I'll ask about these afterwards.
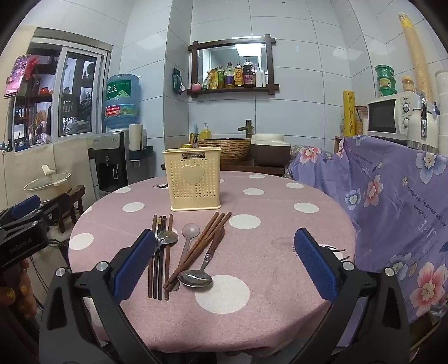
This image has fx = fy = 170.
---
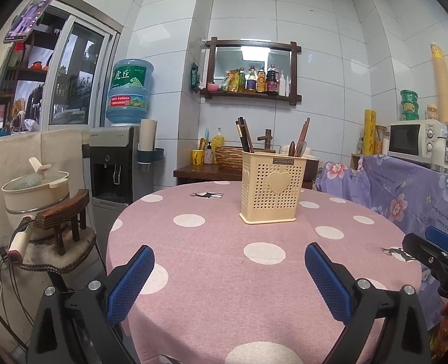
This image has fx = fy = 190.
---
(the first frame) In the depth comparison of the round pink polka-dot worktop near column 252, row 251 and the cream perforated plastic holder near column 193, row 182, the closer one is the round pink polka-dot worktop.
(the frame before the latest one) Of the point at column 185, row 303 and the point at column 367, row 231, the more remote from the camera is the point at column 367, row 231.
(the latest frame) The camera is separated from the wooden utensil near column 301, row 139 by 445mm.
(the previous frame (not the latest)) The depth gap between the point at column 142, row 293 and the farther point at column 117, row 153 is 741mm.
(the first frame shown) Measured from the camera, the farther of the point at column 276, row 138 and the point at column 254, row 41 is the point at column 254, row 41.
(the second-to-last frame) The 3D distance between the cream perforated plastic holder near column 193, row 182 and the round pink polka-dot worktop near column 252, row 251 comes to 225mm.
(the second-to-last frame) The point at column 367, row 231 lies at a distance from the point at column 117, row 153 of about 1451mm.
